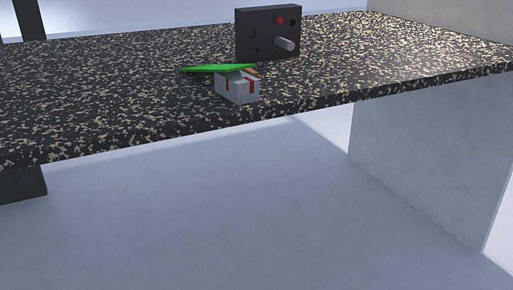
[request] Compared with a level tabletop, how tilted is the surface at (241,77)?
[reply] 0°.
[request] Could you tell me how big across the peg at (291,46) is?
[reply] 0.024 m.
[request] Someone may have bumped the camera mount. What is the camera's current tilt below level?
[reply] 29°.
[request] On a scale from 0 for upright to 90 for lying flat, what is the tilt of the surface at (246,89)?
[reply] 0°.
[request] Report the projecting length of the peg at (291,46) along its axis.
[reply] 0.069 m.
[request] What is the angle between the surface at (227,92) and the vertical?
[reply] 0°.
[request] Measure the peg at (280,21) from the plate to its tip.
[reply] 0.014 m.
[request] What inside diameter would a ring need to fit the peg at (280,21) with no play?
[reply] 0.015 m.
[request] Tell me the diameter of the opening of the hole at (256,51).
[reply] 0.020 m.
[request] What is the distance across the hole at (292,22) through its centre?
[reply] 0.020 m.
